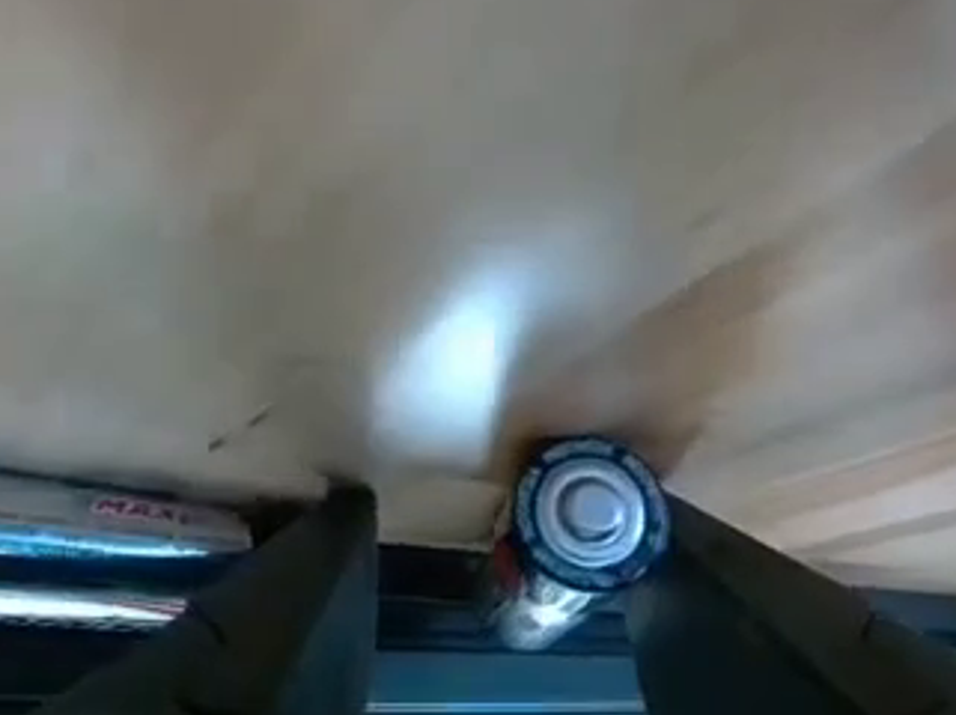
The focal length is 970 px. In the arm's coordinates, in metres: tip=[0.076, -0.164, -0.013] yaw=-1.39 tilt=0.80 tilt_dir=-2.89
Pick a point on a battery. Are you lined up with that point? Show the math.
Battery: at (582, 525)
Going straight down, the gripper lands at: (494, 493)
Gap right in the image ≈ 0.005 m
Gap up in the image ≈ 0.021 m (measured parallel to the ground, though from here the point appears below the landing spot)
Image right, in the arm's axes = (cos(yaw), sin(yaw)) = (cos(-1.39), sin(-1.39)) = (0.180, -0.984)
Image up, in the arm's axes = (-sin(yaw), cos(yaw)) = (0.984, 0.180)
Move = gap right × image right + gap up × image up = 0.005 × (0.180, -0.984) + 0.021 × (0.984, 0.180) = (0.022, -0.001) m
Target = tip + move = (0.076, -0.164) + (0.022, -0.001) = (0.098, -0.165) m
Length of the move = √(0.022² + (-0.001)²) = 0.022 m
Lined up (within 0.02 m)? 0.022 ≥ 0.02, so no
